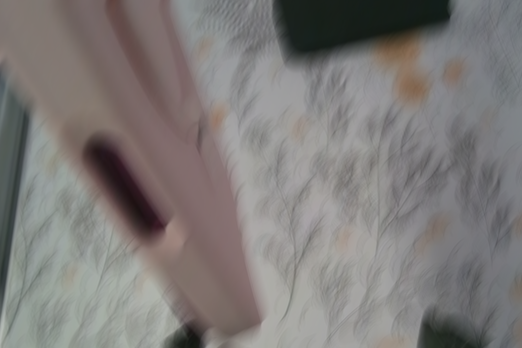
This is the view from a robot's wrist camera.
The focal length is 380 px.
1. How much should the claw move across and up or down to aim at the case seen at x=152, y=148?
Jog 0.028 meters to the left and 0.055 meters up.
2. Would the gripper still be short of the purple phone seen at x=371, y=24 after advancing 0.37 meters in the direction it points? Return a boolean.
False
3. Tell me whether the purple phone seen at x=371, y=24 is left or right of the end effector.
Looks like right.
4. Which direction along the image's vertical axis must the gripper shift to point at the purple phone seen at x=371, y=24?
I'd say up.
